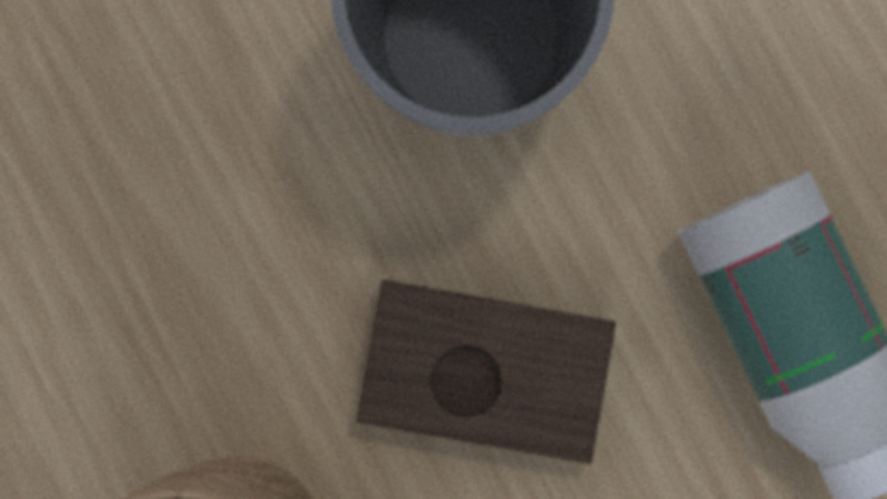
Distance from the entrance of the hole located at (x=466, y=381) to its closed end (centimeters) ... 0.9
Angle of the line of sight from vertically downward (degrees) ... 1
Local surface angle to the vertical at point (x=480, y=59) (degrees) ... 90
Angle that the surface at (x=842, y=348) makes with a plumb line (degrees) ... 79
